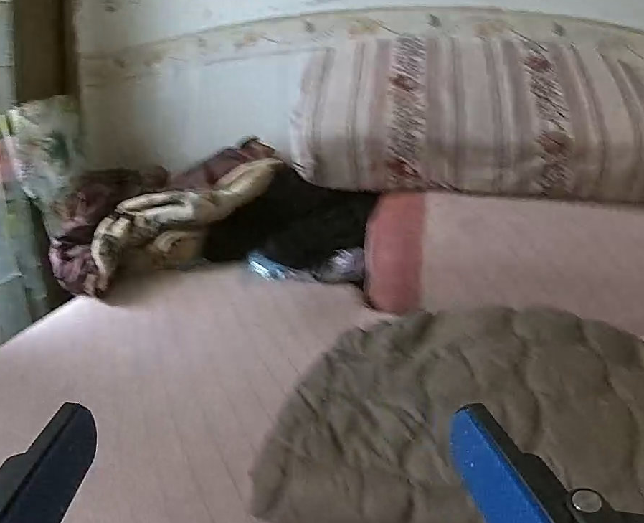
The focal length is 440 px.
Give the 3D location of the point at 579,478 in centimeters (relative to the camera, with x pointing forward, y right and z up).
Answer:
(26.3, 20.0, -15.9)

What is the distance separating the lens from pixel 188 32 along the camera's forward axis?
1.028m

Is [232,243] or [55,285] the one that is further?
[55,285]

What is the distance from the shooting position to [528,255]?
0.720m

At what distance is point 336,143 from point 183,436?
0.586 meters

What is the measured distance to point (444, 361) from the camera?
411mm

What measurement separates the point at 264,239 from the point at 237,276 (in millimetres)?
105

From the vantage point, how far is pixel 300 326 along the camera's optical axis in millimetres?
695

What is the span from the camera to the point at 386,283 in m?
0.802

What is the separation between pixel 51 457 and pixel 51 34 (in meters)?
1.296

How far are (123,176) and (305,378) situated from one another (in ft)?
2.855

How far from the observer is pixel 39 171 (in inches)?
36.61

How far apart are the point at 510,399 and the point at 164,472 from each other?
0.335 meters

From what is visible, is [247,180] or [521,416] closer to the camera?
[521,416]

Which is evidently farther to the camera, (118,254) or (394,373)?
(118,254)

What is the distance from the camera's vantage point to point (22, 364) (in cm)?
55.0

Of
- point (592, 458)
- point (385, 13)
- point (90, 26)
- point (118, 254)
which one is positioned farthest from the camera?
point (90, 26)

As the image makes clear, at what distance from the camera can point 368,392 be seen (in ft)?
1.292

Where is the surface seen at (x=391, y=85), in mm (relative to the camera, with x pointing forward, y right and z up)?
(816, 141, 346)

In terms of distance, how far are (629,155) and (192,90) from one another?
40.44 inches

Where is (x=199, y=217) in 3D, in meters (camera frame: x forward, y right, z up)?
(0.860, -0.244, 0.089)

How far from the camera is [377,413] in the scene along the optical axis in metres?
0.357

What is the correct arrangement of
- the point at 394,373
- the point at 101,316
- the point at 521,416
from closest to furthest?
the point at 521,416, the point at 394,373, the point at 101,316
